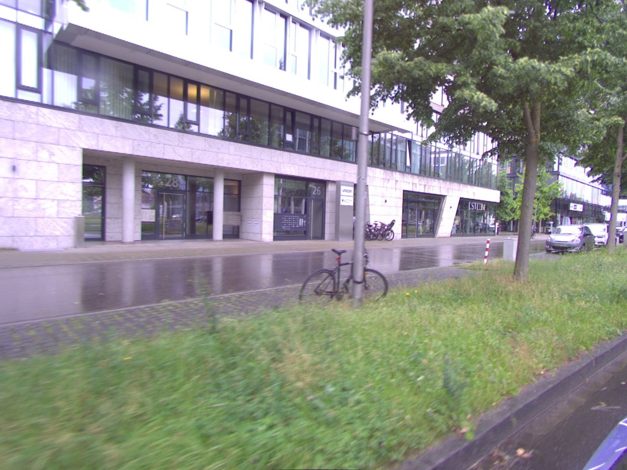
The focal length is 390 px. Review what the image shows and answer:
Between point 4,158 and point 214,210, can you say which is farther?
point 214,210

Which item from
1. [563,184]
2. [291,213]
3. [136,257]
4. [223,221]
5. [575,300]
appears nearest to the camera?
[575,300]

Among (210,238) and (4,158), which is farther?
(210,238)

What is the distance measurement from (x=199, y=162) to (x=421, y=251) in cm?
1069

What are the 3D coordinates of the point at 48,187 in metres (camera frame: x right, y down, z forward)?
(-9.05, -1.59, 13.40)

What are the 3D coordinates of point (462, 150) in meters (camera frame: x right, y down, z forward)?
(12.99, -7.11, 33.63)

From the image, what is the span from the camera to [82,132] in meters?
14.0

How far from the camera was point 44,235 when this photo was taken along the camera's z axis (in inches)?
527

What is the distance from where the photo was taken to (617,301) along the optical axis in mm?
6143

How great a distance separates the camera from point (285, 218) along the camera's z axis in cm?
2105

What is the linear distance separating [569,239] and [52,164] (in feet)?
73.6

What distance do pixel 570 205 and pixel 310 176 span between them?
162ft

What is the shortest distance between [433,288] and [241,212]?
1574 centimetres

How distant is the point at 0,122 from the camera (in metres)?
12.4

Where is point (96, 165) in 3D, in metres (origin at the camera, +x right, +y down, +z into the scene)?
(-9.14, -2.83, 16.51)

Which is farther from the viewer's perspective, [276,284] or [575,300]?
[276,284]

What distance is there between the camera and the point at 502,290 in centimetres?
614

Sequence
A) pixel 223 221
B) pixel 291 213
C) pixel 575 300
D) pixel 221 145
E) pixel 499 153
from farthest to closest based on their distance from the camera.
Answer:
pixel 291 213 > pixel 223 221 > pixel 221 145 > pixel 499 153 > pixel 575 300

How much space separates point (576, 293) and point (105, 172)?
55.7ft

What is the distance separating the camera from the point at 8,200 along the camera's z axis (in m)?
12.7

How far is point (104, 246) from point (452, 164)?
89.4 ft

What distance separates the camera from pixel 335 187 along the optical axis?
23196 millimetres

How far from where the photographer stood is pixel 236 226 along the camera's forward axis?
2161cm
